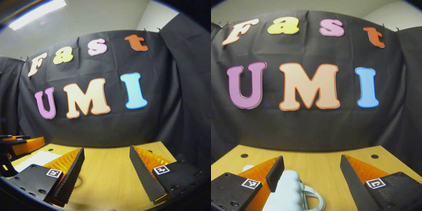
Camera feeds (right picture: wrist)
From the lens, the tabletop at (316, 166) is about 49.6 centimeters away.
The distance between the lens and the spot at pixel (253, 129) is 59.1 centimeters.
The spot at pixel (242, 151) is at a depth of 55.9 centimeters.
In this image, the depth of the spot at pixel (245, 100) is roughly 55.4 centimeters.
